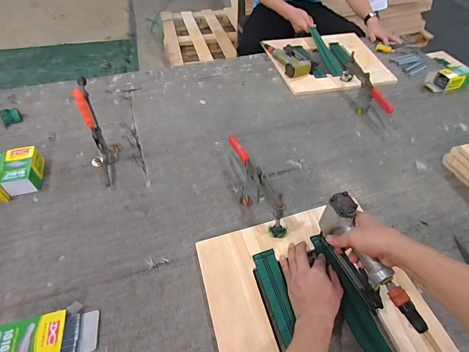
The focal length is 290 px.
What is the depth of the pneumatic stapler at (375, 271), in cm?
54.4
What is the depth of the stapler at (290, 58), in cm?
116.2
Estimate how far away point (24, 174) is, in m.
0.716
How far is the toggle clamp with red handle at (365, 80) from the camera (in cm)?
99.6
